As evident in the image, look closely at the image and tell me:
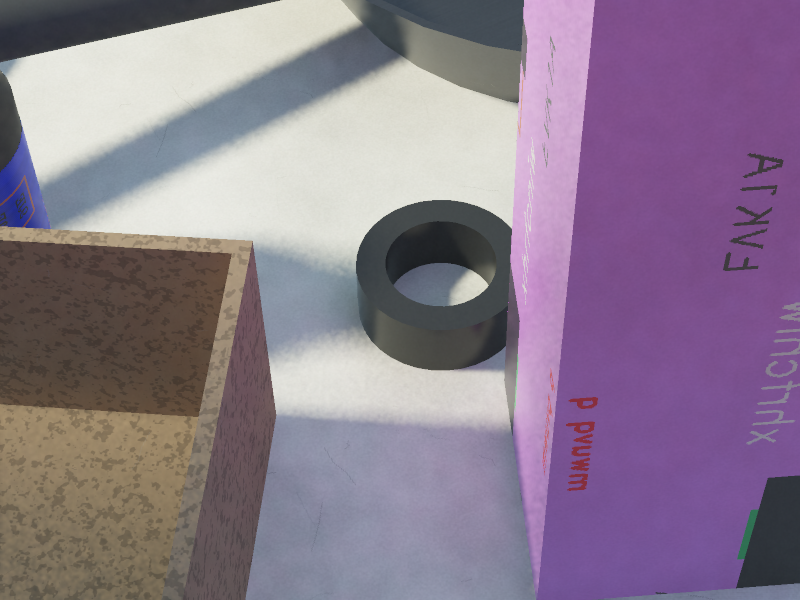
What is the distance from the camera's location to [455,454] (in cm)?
45.1

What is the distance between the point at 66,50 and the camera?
55.7 centimetres

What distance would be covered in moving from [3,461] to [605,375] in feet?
0.613

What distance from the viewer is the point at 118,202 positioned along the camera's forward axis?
0.512 meters

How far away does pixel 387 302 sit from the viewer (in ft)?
1.511

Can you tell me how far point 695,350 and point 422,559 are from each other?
4.76 inches

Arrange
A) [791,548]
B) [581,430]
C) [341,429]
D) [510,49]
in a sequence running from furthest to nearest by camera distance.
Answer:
1. [510,49]
2. [341,429]
3. [791,548]
4. [581,430]

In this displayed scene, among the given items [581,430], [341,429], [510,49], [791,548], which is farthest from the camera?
[510,49]

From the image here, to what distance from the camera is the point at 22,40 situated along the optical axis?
0.483 metres

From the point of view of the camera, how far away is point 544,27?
1.069 feet

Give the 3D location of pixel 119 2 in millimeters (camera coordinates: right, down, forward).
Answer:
(-85, -90, 494)

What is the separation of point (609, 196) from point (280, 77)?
264mm

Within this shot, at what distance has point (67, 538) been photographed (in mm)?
433

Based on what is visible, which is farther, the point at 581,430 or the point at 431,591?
the point at 431,591

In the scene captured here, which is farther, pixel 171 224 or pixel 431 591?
pixel 171 224

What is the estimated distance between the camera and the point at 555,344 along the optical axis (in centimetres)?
34.5

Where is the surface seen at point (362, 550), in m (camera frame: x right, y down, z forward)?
(-0.010, 0.066, 0.433)

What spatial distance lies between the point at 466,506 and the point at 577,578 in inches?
1.65

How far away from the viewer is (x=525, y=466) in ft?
1.390

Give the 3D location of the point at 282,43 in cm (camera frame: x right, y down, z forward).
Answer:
(-4.0, -8.7, 55.7)

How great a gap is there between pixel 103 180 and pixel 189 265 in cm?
12.5

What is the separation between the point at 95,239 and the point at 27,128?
144 millimetres

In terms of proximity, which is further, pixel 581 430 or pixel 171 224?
pixel 171 224
